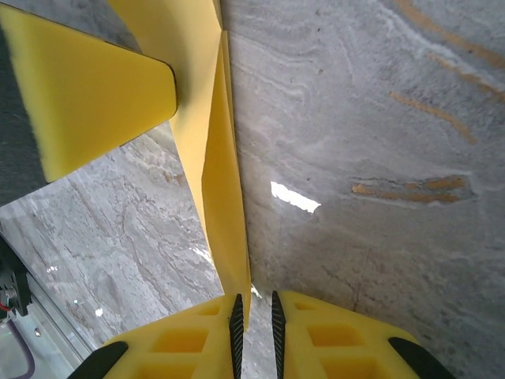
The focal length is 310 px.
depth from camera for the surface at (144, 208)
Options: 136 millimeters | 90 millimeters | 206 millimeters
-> 136 millimeters
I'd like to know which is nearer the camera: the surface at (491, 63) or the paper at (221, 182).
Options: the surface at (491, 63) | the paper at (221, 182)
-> the surface at (491, 63)
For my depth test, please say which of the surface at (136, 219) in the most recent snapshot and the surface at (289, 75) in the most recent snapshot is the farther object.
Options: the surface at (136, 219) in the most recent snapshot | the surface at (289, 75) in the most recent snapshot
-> the surface at (136, 219) in the most recent snapshot
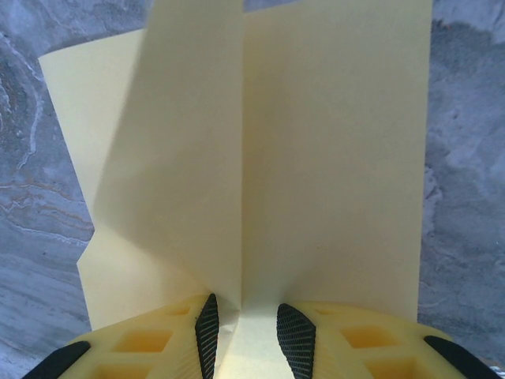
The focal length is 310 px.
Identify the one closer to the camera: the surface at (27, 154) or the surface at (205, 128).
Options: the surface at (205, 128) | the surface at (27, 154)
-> the surface at (205, 128)
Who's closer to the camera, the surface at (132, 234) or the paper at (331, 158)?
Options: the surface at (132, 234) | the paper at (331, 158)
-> the paper at (331, 158)
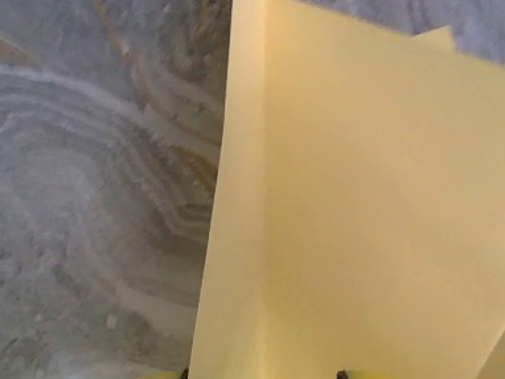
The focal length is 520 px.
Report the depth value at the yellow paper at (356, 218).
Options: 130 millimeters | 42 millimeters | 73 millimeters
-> 130 millimeters
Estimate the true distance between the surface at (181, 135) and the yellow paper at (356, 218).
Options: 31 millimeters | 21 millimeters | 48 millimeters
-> 48 millimeters
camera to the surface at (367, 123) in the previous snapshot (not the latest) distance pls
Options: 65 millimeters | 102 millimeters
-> 65 millimeters
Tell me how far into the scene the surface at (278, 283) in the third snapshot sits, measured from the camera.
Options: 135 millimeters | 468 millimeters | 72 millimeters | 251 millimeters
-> 135 millimeters
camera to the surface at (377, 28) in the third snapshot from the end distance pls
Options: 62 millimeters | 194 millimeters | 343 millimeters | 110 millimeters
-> 62 millimeters
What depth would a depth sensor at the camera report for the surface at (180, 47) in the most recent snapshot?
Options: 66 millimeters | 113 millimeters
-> 113 millimeters
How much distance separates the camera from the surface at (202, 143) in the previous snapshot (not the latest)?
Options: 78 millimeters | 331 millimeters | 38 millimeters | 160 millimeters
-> 78 millimeters
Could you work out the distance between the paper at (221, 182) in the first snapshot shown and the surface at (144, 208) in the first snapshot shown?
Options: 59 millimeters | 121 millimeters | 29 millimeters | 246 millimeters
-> 59 millimeters
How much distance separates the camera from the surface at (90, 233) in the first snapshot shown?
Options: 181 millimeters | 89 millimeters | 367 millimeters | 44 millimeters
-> 181 millimeters
